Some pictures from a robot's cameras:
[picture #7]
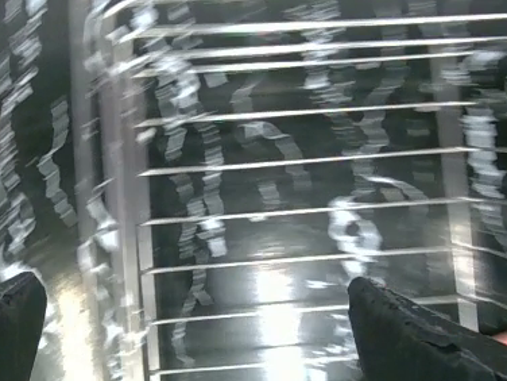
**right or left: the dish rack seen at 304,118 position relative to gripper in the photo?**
Right.

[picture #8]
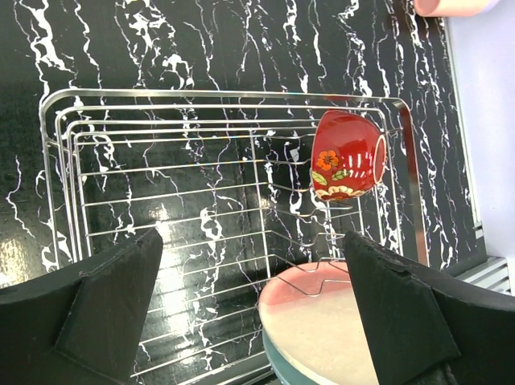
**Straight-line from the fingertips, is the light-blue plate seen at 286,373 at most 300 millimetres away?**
Yes.

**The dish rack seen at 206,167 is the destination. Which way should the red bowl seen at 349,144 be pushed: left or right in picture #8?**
Left.

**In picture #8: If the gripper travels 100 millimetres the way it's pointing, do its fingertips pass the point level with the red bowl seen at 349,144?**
No.

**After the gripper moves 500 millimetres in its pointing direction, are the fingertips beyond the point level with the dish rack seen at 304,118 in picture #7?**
Yes.

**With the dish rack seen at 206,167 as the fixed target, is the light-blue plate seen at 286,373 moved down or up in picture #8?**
Up.

